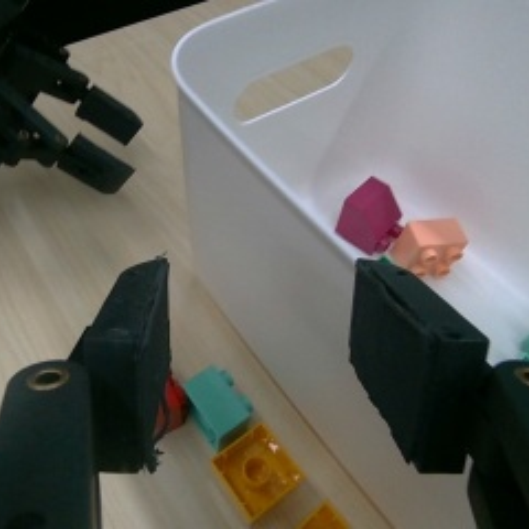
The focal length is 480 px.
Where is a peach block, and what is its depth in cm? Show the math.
Position in the image: (428, 245)
Edge pixels: (401, 229), (458, 258)
Size in the image = sqrt((458 - 401)^2 + (258 - 229)^2) = 64 px
True size ≈ 3.7 cm
Depth = focal length * true size / size in the image = 480 * 3.7 / 64 = 27.8 cm
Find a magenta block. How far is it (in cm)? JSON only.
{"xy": [369, 214], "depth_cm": 29.2}
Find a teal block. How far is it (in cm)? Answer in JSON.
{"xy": [223, 402], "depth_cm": 22.6}
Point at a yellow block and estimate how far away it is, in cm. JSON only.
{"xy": [256, 468], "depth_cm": 22.4}
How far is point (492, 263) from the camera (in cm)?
30.3
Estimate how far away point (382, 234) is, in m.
0.301
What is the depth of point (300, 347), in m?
0.200
